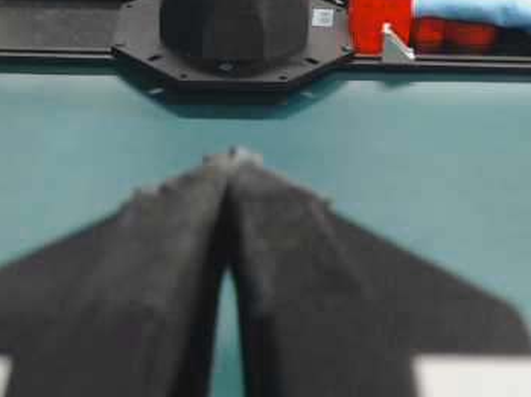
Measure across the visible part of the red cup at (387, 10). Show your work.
True size: about 5.3 cm
Edges: (347, 10), (411, 10)
Size in pixels = 411 - 347 = 64 px
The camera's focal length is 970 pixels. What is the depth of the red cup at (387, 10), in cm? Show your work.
Depth = focal length * true size / size in pixels = 970 * 5.3 / 64 = 80.3 cm
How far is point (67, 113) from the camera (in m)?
0.722
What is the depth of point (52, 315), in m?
0.069
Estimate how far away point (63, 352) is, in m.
0.065
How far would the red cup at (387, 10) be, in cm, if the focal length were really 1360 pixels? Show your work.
Depth = focal length * true size / size in pixels = 1360 * 5.3 / 64 = 112.6 cm
